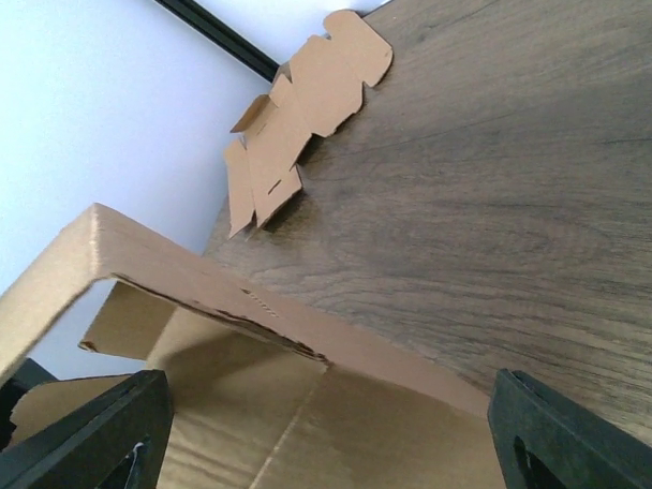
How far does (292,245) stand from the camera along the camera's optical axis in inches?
19.75

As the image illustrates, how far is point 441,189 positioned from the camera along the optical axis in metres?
0.351

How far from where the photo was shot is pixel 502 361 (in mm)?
257

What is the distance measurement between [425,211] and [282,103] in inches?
16.34

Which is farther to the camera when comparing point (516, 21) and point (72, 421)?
point (516, 21)

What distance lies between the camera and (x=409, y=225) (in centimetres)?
36.4

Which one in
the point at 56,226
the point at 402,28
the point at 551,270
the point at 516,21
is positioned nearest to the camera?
the point at 551,270

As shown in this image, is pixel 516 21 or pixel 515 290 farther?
pixel 516 21

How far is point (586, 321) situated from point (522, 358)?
0.041m

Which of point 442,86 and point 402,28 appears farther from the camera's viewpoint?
point 402,28

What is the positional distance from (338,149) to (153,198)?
1.257ft

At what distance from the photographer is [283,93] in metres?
0.685

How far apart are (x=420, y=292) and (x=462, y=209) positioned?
72mm

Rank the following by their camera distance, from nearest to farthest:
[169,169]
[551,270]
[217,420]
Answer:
[217,420], [551,270], [169,169]

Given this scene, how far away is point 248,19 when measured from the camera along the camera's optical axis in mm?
731

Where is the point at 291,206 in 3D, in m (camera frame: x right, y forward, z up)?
(-0.045, 0.541, 0.049)

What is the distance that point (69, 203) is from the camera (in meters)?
0.648

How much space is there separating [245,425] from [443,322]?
221 mm

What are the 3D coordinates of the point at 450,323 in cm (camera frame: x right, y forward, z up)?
(8.8, 29.5, -5.6)

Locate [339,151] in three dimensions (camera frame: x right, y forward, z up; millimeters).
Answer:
(16, 501, 111)

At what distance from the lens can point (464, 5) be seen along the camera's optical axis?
42.2 cm

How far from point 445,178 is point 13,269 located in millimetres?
624

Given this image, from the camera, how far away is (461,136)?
356mm
